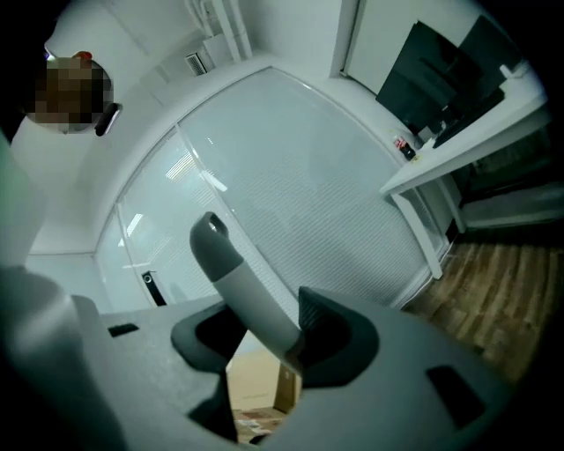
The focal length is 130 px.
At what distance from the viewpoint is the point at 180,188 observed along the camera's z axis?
862 mm

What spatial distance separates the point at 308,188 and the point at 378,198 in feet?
1.513

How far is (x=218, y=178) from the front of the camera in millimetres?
829

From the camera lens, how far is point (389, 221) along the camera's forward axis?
0.701m

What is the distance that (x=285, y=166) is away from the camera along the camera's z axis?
2.590 ft

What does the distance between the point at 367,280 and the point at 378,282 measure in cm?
8.3

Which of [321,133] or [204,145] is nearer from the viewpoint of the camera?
[321,133]

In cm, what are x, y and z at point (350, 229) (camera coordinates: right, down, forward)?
(43.6, 2.7, 72.9)

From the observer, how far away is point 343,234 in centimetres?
73.2

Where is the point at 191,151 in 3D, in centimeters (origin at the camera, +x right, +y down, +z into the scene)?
(-67.3, -58.0, 87.4)

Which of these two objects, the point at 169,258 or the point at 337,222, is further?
the point at 169,258

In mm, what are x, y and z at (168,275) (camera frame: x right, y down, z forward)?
(-839, 393, 833)

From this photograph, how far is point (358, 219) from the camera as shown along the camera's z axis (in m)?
0.727

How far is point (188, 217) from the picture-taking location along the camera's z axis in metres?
0.838

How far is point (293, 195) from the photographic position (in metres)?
0.773

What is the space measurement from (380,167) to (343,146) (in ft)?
0.960

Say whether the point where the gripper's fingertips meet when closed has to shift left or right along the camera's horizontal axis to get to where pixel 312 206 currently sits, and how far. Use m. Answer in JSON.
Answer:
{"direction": "right", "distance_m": 0.216}

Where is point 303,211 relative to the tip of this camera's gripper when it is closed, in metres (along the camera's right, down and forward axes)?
(0.163, -0.129, 0.655)

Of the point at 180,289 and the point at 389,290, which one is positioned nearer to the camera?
the point at 389,290

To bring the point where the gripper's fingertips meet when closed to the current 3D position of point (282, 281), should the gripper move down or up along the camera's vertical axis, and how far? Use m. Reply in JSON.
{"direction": "down", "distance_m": 0.277}

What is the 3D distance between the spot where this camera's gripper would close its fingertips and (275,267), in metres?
0.679

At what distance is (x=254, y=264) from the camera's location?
77.0 cm

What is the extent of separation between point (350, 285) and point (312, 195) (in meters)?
0.595

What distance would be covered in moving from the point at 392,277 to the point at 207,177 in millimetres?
1415

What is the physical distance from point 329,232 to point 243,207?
531 mm
